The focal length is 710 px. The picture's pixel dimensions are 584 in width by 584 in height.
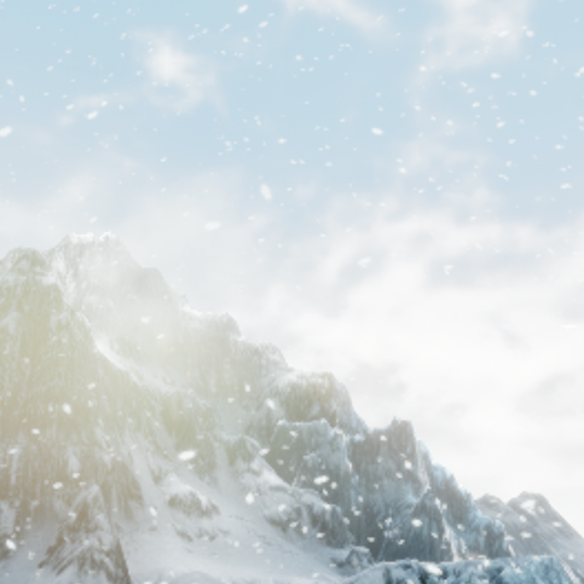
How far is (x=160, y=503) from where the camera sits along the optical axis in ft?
80.4

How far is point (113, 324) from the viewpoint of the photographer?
3874 centimetres

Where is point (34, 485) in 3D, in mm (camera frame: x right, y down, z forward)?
(-8160, 6234, 21617)

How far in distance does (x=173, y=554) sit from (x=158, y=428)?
1058 centimetres

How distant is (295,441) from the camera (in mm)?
34762

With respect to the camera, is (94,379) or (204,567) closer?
(204,567)

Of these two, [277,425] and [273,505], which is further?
[277,425]

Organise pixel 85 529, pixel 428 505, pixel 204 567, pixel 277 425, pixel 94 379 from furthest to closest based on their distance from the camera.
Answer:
1. pixel 277 425
2. pixel 428 505
3. pixel 94 379
4. pixel 204 567
5. pixel 85 529

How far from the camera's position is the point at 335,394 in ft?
127

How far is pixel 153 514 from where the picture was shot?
23607 mm

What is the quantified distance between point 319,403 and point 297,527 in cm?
1141

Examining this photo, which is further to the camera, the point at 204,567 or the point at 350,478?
the point at 350,478

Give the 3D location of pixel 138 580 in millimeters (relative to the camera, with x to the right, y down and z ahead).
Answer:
(-4122, 7800, 18094)

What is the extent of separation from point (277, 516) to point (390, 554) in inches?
211

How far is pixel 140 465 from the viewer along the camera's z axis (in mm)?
26458

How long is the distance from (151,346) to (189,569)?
899 inches

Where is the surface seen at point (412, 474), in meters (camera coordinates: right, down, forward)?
(5.82, 9.11, 33.89)

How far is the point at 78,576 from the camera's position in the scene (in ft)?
49.1

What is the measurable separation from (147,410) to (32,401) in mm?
8460

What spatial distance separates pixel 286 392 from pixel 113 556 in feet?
76.4

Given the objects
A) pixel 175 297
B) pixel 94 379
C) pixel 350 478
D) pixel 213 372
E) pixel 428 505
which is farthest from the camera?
pixel 175 297

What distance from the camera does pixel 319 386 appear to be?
1535 inches

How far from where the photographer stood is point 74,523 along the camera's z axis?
56.8ft
